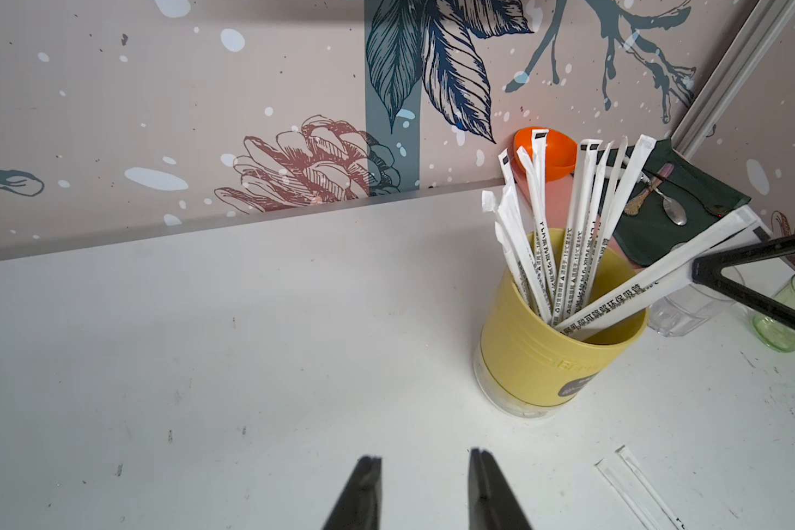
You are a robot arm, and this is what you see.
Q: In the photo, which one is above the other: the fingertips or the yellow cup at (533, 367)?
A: The yellow cup at (533, 367).
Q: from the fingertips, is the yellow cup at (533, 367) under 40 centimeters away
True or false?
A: True.
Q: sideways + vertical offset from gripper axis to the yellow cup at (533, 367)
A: Right 8.9 centimeters, then down 12.6 centimeters.
